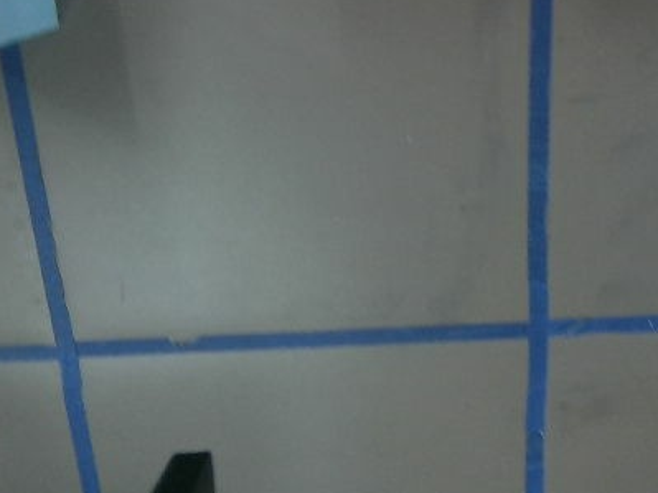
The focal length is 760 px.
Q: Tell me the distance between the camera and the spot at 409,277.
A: 15.0 inches
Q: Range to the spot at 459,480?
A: 16.8 inches
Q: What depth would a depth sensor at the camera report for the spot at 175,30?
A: 13.5 inches
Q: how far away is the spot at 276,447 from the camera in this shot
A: 16.8 inches
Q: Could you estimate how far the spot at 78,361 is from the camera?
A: 16.4 inches
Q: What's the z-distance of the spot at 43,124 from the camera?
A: 14.5 inches
